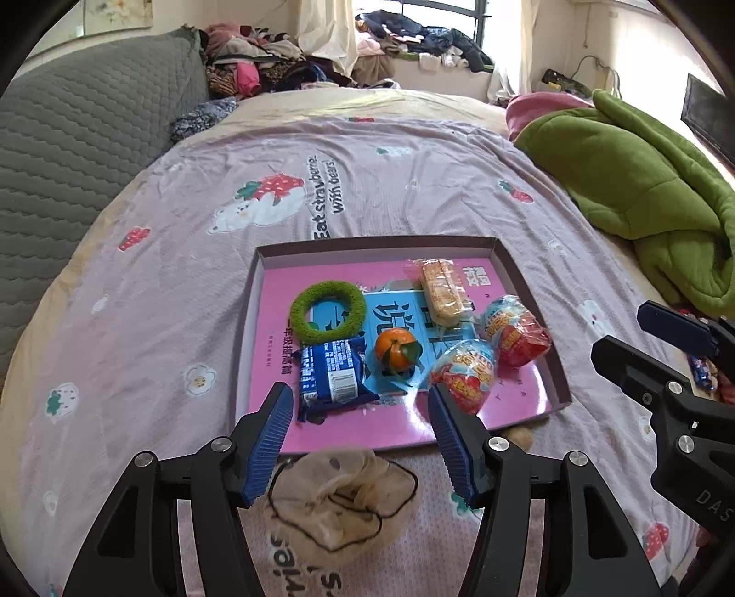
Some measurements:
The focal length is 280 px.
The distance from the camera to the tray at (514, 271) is thirty centimetres.
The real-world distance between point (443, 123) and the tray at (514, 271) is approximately sixty-four centimetres.
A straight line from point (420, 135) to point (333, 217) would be forty centimetres long.
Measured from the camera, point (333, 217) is thirty-eight centimetres away.
